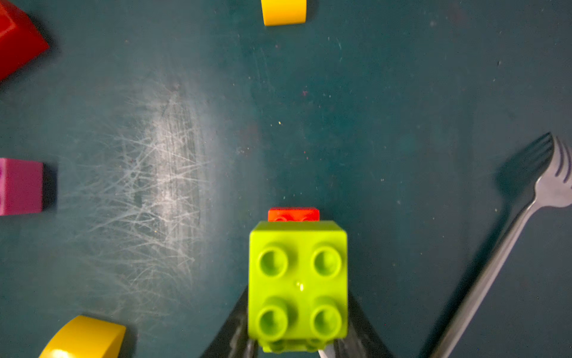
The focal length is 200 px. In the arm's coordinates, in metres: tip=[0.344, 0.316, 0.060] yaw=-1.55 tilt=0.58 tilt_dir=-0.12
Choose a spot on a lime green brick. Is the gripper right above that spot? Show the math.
Lime green brick: at (297, 279)
Where the gripper would land: (291, 290)
Gap right in the picture ≈ -0.002 m
Gap up in the picture ≈ 0.016 m
Picture right, in the arm's axes = (cos(yaw), sin(yaw)) = (cos(-1.55), sin(-1.55)) = (0.021, -1.000)
Picture up, in the arm's axes = (-sin(yaw), cos(yaw)) = (1.000, 0.021)
Move = gap right · picture right + gap up · picture up = -0.002 · (0.021, -1.000) + 0.016 · (1.000, 0.021) = (0.016, 0.002) m
New position = tip + move = (0.344, 0.316) + (0.016, 0.002) = (0.360, 0.318) m
Distance to move = √(0.016² + 0.002²) = 0.016 m
Lined up (within 0.02 m)? 0.016 < 0.02, so yes
